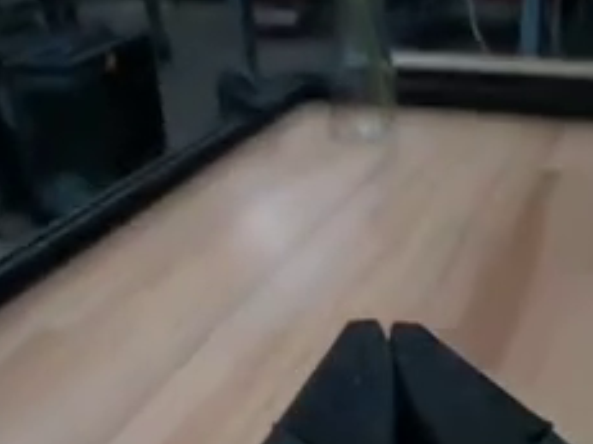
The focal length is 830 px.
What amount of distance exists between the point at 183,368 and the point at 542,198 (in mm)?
282

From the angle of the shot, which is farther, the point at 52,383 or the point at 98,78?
the point at 98,78

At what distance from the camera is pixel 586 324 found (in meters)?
0.42

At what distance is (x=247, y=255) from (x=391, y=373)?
0.43 meters

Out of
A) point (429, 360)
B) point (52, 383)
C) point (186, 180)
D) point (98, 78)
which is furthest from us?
point (98, 78)

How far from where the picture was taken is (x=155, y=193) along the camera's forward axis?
0.62m

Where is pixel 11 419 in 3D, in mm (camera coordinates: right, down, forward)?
(-131, 91, 386)

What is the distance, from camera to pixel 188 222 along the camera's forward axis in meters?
0.58

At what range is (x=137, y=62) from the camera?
2.56m

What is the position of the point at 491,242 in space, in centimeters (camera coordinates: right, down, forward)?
(12.1, 1.3, 51.2)

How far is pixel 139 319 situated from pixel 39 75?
206.0cm

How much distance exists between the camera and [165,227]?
0.57m

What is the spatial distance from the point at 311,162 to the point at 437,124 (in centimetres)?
13.1

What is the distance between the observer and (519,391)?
375mm

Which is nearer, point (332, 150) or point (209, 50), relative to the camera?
point (332, 150)

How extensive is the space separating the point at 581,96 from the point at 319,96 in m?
0.25

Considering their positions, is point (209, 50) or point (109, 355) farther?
point (209, 50)

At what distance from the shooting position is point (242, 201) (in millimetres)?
602

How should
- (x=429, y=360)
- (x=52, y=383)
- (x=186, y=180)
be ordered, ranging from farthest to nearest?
(x=186, y=180), (x=52, y=383), (x=429, y=360)

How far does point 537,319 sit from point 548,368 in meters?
0.04

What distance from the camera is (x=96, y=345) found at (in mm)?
439

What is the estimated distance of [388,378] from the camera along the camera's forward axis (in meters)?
0.09

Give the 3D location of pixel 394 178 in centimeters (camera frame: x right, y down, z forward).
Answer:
(7.3, -3.2, 61.5)
